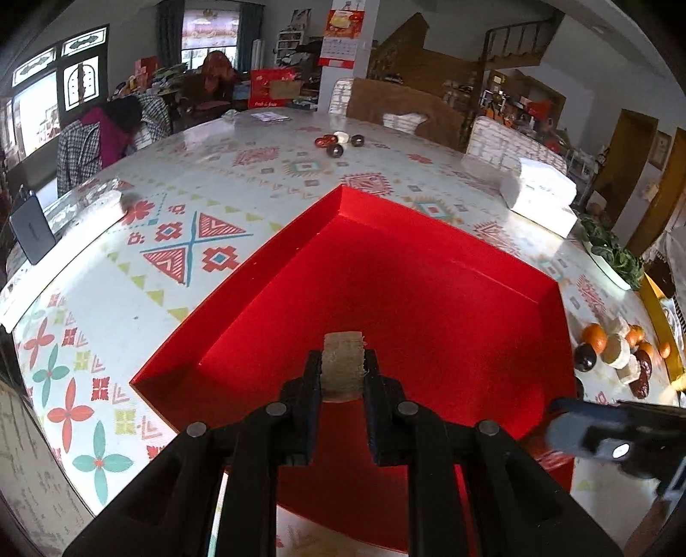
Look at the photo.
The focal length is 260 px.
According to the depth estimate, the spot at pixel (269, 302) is 0.172 m from the camera.
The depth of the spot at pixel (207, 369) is 0.133 m.
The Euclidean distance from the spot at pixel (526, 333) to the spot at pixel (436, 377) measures 0.107 m.
